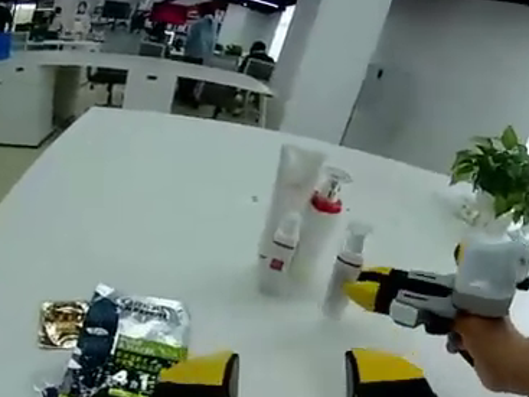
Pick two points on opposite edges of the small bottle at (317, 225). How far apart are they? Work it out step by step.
Real size ≈ 15.9 cm
Edge pixels: (300, 278), (337, 169)
Size in pixels = √((337 − 300)² + (278 − 169)²) = 115 px
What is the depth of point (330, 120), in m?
2.89
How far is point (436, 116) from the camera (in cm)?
261.1
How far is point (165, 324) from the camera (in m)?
0.29
